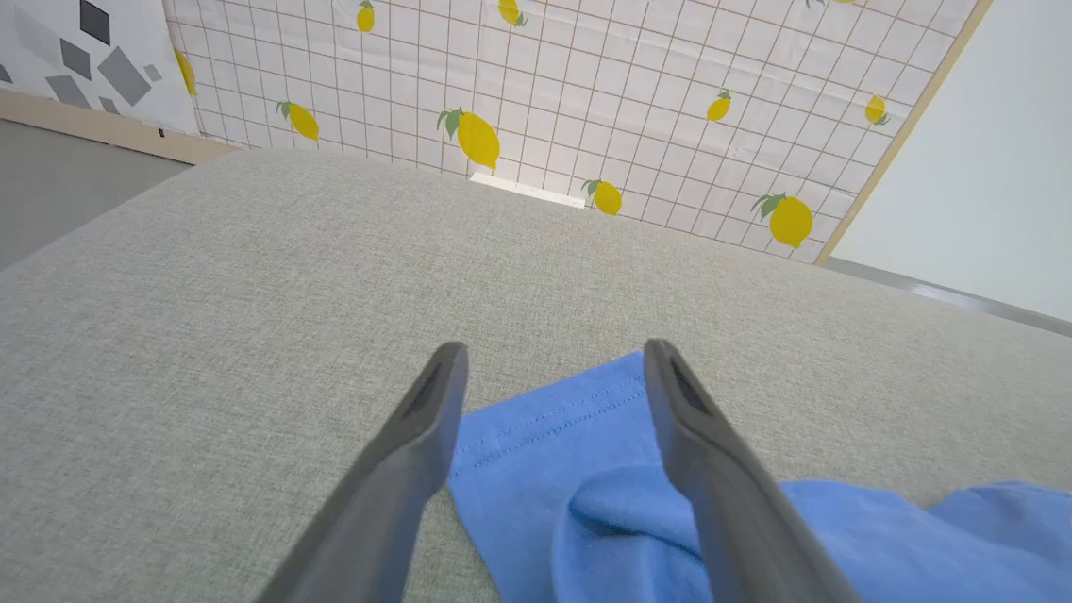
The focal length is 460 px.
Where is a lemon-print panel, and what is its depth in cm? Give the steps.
Location: (548, 93)
Endpoints: (200, 130), (903, 130)
Size in the image = 903 − 200 = 703 px
Actual size ≈ 130.3 cm
Depth = focal length × actual size / size in the image = 460 × 130.3 / 703 = 85.3 cm
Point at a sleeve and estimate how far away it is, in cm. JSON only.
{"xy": [613, 565], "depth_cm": 14.4}
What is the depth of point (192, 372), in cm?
18.9
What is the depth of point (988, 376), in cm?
29.1
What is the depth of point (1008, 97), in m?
0.817
